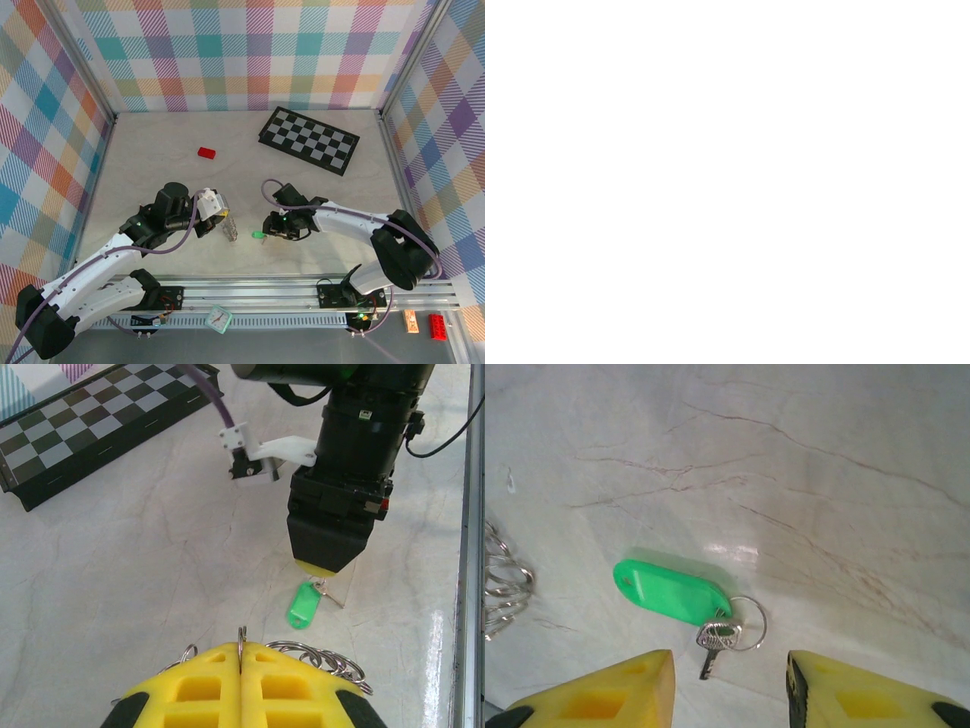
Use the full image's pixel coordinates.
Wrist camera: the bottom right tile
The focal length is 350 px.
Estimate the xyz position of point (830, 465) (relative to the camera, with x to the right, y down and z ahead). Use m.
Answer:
(0.026, -0.020, 0.087)

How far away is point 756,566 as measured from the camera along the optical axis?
0.355 feet

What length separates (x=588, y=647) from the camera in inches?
6.55

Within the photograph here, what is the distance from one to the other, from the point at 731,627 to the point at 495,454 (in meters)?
0.12

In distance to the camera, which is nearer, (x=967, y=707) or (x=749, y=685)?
(x=967, y=707)

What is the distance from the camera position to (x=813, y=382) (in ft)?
0.27

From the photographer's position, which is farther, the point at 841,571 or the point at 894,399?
the point at 841,571

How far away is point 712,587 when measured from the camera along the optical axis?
11.4 centimetres

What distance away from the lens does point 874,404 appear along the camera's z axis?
7.8cm

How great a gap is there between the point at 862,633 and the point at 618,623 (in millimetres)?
98

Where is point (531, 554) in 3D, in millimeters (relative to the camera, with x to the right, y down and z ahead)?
(-89, 4, 159)

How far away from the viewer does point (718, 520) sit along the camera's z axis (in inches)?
4.25

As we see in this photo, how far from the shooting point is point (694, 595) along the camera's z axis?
4.63 inches

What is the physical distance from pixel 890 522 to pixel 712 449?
51 millimetres

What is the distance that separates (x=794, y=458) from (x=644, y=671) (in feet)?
0.21

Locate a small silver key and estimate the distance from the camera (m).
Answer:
(717, 640), 0.119 m

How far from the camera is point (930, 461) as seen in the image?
7.7 cm

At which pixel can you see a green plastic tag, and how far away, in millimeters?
[670, 590], 122 millimeters

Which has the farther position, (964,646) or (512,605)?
(512,605)
